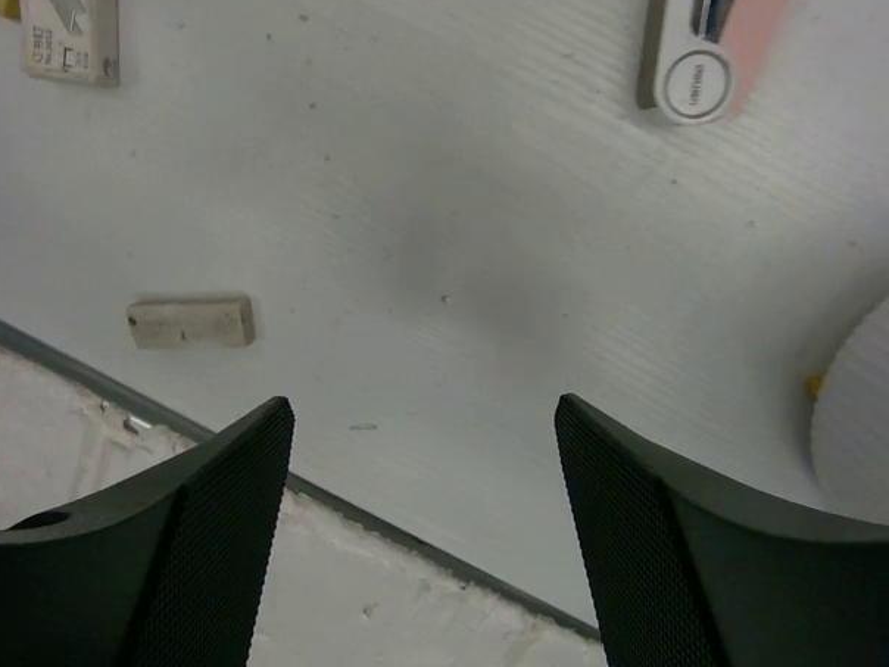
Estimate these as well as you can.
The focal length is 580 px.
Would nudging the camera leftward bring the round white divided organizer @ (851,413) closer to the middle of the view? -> No
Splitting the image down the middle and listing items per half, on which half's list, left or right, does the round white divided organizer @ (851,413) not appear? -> Left
